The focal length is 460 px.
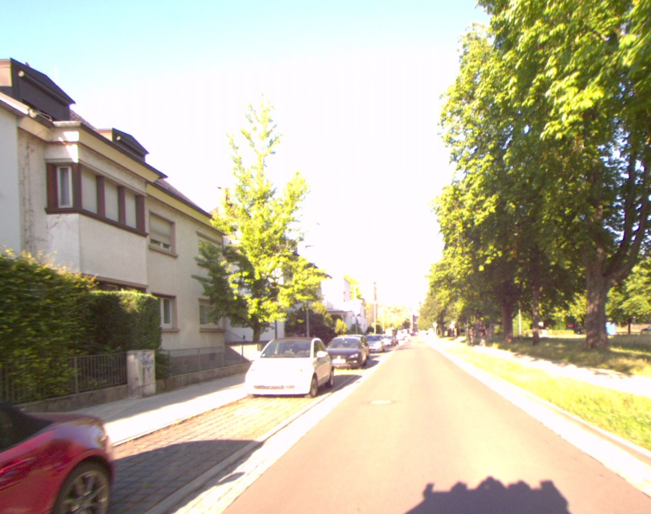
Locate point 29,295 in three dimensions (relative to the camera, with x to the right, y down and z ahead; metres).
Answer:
(-5.14, 0.79, 9.40)

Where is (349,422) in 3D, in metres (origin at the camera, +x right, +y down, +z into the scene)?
(0.49, 3.11, 8.39)

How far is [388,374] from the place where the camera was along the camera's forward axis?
58.7 feet

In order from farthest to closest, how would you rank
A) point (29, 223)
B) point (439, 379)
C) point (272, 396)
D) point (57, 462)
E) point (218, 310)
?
point (218, 310) > point (439, 379) > point (29, 223) > point (272, 396) > point (57, 462)

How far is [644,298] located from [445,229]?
4884 centimetres

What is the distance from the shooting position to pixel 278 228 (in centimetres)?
2230

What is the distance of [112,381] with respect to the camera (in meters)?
11.6

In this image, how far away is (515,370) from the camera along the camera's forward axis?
14.6m

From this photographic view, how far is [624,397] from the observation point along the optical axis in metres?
8.03

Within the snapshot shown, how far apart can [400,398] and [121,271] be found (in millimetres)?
9610

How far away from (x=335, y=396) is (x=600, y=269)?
1487cm

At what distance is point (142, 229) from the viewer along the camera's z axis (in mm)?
17337

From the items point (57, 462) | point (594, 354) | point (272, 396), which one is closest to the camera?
point (57, 462)

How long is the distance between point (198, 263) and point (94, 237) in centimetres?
613

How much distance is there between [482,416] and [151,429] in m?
5.90

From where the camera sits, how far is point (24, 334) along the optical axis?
30.3ft

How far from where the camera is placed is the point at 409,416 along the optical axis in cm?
828

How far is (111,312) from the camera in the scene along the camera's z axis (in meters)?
12.4

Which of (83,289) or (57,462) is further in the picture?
(83,289)

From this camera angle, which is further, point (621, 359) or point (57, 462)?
point (621, 359)

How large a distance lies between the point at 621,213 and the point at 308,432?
23268mm

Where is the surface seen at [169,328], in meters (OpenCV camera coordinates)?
(-6.07, 3.05, 20.06)

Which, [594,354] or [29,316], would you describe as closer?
[29,316]
